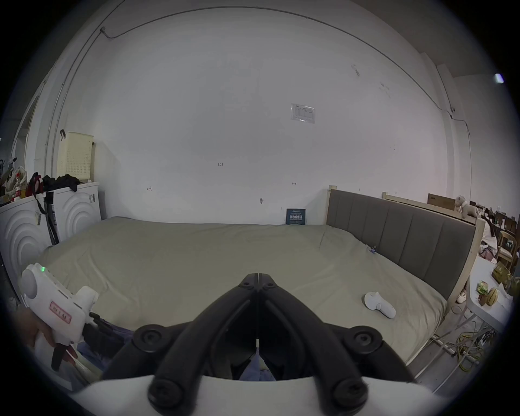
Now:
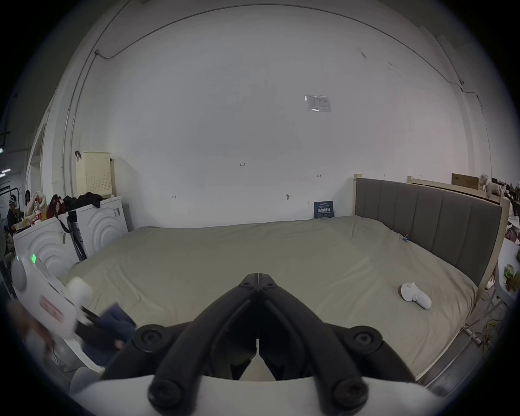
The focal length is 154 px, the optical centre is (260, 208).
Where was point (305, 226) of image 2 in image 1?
[275, 231]
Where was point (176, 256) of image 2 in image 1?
[146, 249]
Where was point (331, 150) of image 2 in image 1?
[309, 160]
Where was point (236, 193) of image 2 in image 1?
[211, 192]
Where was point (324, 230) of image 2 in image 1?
[293, 236]
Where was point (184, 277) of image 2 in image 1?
[152, 270]
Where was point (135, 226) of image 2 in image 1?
[108, 215]
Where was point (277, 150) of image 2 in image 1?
[256, 154]
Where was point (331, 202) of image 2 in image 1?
[303, 210]
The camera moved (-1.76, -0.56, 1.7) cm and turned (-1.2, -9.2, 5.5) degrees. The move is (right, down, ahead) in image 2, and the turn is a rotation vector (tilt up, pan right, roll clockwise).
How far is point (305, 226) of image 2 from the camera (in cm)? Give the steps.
Match in image 1: (275, 231)
Lens distortion: small
Without the rotation = (275, 231) rotated by (1.2, 9.2, -5.5) degrees = (303, 226)
Shift in x = 303 - 305 = -2 px, too small to triangulate
Estimated depth ≈ 101.5 cm
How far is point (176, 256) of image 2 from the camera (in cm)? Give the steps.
Match in image 1: (146, 249)
Lens distortion: too large to triangulate
Estimated depth ≈ 70.2 cm
